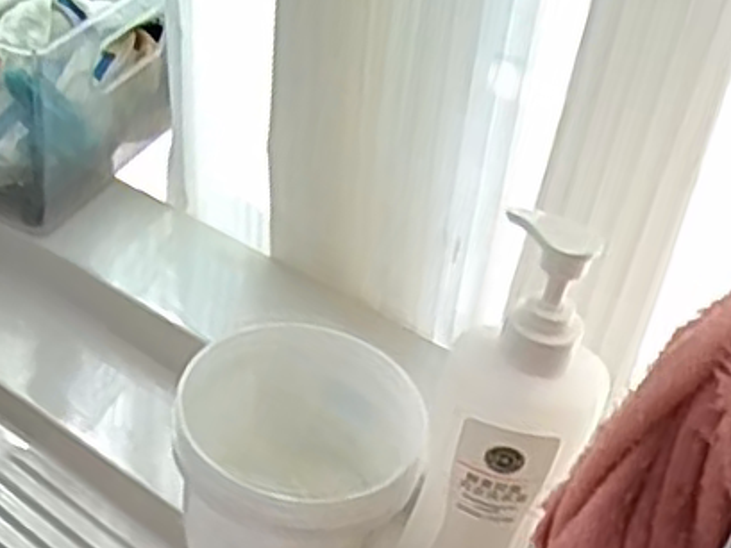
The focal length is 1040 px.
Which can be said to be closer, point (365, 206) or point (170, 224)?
point (365, 206)

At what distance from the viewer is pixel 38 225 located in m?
0.654

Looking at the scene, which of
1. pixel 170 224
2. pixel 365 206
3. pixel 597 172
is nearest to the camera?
pixel 597 172

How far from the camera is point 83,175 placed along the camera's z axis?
27.01 inches

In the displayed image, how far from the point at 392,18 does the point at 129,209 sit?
0.883ft

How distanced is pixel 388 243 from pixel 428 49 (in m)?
0.128

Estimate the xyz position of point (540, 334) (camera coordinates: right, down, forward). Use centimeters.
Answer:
(6.8, 2.5, 43.3)

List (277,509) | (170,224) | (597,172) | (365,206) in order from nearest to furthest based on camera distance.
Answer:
(277,509), (597,172), (365,206), (170,224)

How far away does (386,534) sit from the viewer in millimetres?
521

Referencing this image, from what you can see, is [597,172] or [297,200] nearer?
[597,172]

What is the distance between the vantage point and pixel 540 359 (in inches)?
17.21

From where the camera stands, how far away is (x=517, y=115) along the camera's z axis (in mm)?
541

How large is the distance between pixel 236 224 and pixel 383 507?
348mm

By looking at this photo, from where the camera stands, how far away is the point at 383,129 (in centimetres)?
56.2

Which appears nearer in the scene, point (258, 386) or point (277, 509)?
point (277, 509)

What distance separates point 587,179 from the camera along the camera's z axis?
52.1cm

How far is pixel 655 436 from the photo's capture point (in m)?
0.303

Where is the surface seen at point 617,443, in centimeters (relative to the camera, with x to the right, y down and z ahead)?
(6.9, 4.8, 30.6)

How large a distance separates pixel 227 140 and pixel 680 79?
345 mm

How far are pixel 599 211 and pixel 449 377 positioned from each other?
0.124 meters

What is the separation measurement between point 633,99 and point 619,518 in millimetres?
235

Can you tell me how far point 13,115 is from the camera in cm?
67.5

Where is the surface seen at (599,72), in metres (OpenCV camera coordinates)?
(0.102, -0.089, 0.492)
